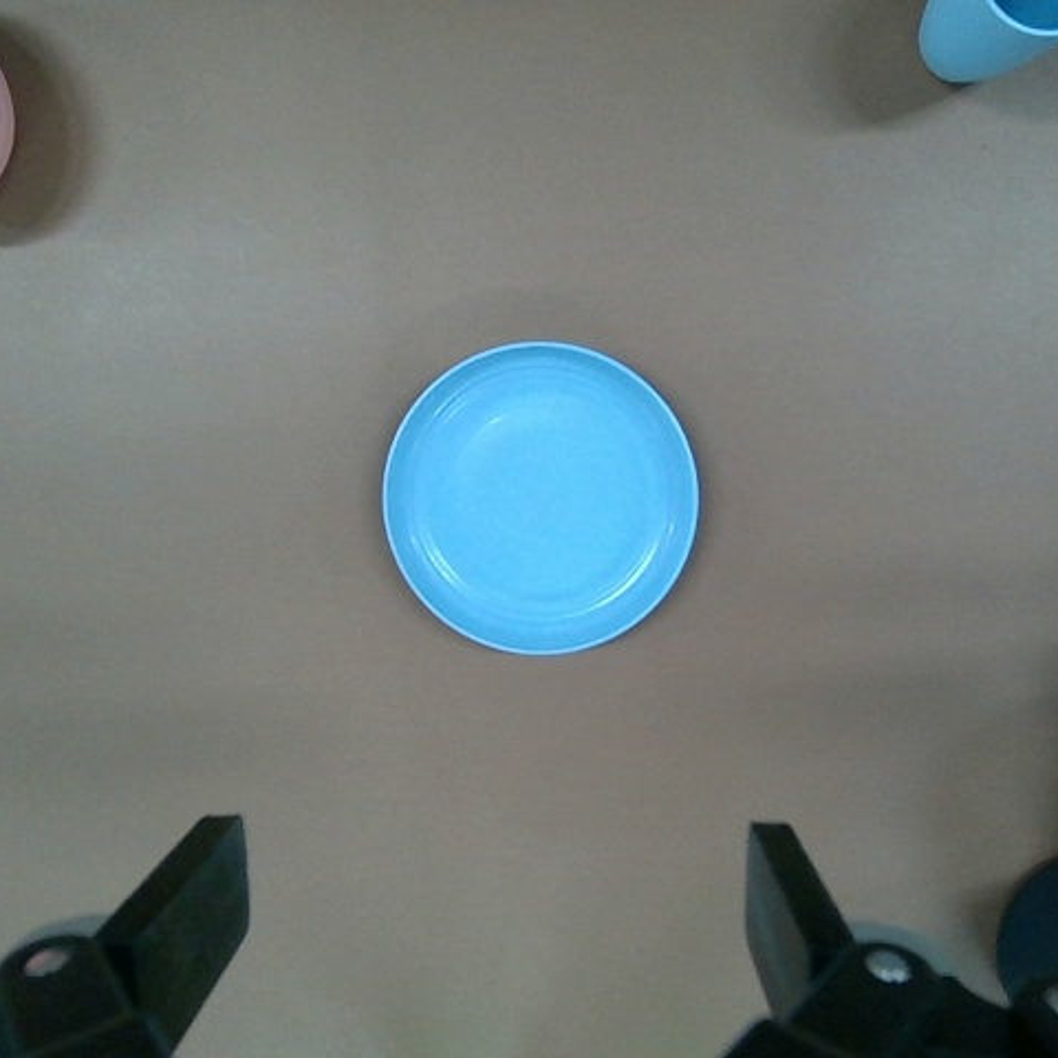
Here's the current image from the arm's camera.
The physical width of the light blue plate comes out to 8 inches.
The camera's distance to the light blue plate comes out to 22 inches.
